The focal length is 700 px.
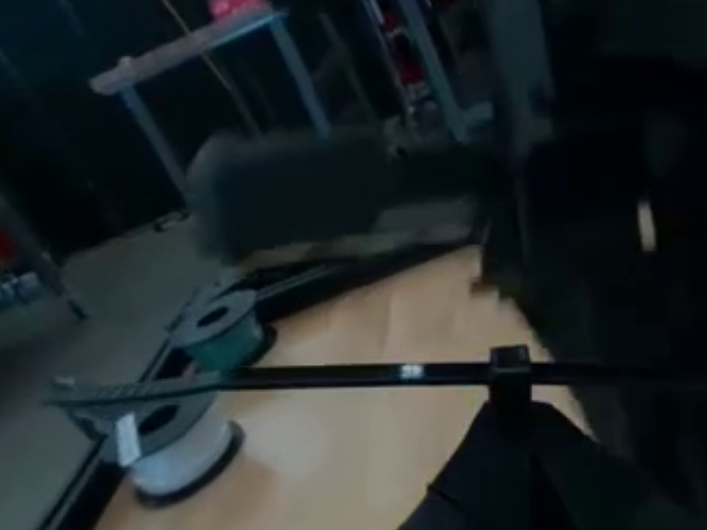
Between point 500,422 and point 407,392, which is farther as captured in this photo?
point 407,392

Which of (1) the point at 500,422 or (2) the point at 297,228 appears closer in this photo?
(1) the point at 500,422

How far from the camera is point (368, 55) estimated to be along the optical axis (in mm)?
3156

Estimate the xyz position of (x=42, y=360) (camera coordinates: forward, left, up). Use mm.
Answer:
(3374, 1375, -435)

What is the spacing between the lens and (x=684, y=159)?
0.428 ft

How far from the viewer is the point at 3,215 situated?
3.55 m

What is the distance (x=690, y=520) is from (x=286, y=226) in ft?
0.27

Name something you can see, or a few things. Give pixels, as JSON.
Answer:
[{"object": "ziptie", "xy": [292, 375]}]

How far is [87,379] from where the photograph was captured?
2872 millimetres

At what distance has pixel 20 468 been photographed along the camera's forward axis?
2448 mm

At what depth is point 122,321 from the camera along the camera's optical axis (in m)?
3.35

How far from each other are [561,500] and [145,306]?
136.63 inches

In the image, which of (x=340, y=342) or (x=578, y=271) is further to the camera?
(x=340, y=342)

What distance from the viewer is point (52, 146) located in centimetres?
417.5

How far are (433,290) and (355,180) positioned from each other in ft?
1.10

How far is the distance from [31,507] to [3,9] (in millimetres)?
2836

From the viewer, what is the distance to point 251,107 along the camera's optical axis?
341.3 cm

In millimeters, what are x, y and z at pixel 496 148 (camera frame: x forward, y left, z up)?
(135, -28, 23)
